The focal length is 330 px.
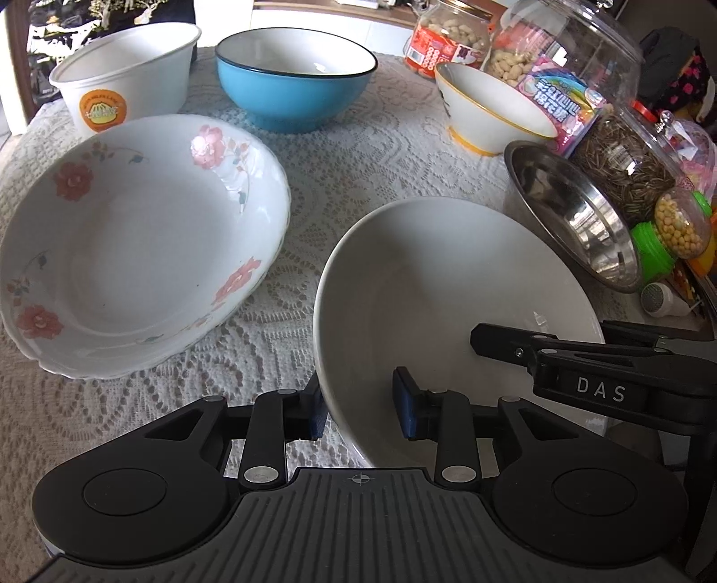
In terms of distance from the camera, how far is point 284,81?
19.8cm

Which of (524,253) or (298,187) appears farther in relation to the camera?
(298,187)

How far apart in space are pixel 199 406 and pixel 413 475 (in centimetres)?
6.0

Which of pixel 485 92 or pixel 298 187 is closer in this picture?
pixel 298 187

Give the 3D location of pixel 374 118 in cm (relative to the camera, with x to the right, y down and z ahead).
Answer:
(1.5, -18.8, 31.9)

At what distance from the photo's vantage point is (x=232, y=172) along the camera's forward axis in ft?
0.66

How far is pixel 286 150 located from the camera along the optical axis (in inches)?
10.16

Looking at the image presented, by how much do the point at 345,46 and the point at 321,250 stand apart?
226 millimetres

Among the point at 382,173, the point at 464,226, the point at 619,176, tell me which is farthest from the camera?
the point at 619,176

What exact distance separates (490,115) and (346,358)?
0.27 m

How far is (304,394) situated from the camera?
0.10m

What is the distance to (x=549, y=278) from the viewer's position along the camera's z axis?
17.4 centimetres

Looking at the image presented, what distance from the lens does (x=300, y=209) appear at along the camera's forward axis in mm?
228

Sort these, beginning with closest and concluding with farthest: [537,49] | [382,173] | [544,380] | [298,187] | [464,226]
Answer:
[544,380] < [464,226] < [298,187] < [382,173] < [537,49]

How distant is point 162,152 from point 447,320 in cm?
22.6

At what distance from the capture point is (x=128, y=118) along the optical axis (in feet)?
0.65

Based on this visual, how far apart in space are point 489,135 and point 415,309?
9.22 inches

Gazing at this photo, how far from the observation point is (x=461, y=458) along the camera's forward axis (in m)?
0.07

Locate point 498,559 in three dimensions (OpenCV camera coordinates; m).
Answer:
(0.021, 0.041, 0.036)

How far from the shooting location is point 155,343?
0.14 metres

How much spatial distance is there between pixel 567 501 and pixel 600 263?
0.32 m

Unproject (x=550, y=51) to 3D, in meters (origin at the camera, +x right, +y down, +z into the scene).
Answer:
(0.298, -0.383, 0.355)
